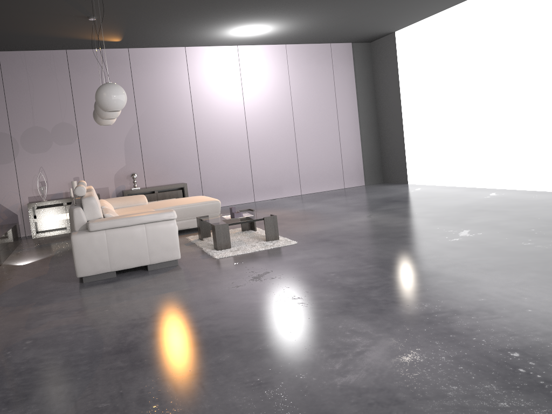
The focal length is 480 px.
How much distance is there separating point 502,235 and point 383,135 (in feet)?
19.6

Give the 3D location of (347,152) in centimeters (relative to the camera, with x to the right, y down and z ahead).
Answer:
(149, -64, 999)

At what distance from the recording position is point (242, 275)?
394 centimetres

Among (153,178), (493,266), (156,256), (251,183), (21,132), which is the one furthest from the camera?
(251,183)

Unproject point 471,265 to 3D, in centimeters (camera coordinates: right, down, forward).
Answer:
(145, 61, 354)

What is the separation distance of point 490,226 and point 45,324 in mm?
4085

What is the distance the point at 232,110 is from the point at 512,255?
629cm

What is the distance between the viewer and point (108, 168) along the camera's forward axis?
27.2 feet

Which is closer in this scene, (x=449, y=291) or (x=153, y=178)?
(x=449, y=291)

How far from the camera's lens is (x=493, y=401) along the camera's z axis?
5.84ft

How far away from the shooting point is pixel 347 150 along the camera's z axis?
10.00 m

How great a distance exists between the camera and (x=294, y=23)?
7.88 metres

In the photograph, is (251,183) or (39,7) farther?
(251,183)

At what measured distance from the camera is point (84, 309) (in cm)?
349

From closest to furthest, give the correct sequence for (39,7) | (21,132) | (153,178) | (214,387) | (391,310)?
(214,387), (391,310), (39,7), (21,132), (153,178)

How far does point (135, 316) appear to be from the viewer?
3196mm

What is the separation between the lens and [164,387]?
85.2 inches

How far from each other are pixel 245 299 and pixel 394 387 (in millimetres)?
1533

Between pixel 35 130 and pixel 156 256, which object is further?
pixel 35 130

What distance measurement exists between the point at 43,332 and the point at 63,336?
8.7 inches

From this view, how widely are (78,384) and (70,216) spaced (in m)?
2.44

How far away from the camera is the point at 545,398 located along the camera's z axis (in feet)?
5.80

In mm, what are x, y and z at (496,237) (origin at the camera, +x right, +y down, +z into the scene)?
(1984, 492, 4301)
